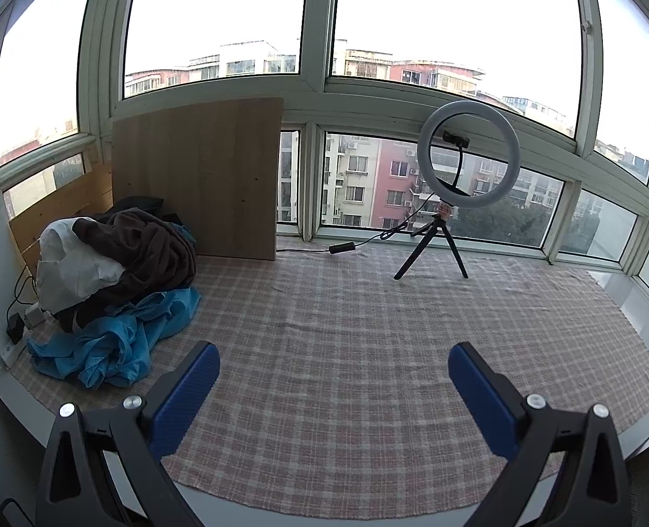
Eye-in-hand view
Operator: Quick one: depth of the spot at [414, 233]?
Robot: about 79.0 centimetres
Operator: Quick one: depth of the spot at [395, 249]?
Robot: about 78.7 centimetres
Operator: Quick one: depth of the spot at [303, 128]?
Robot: about 63.4 centimetres
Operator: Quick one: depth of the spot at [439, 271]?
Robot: about 70.5 centimetres
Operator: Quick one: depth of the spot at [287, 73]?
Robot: about 56.3 centimetres
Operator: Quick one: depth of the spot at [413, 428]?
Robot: about 34.1 centimetres
